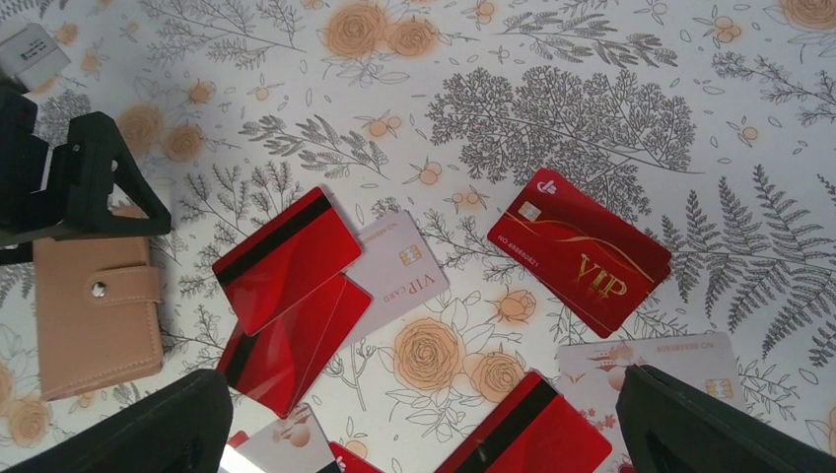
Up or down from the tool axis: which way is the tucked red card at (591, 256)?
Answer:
down
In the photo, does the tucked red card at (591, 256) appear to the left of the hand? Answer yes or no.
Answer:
No.
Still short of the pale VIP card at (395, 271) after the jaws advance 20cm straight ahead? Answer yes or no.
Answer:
No.
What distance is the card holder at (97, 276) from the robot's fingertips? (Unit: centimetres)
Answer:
25.7
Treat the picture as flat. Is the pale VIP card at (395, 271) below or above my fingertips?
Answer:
Above.
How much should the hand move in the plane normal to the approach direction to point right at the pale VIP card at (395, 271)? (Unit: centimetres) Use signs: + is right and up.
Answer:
-2.0, -5.1
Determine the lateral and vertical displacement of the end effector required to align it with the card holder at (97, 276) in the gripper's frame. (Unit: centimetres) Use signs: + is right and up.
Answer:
-20.4, -5.9
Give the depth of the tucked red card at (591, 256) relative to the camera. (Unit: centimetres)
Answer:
23.2
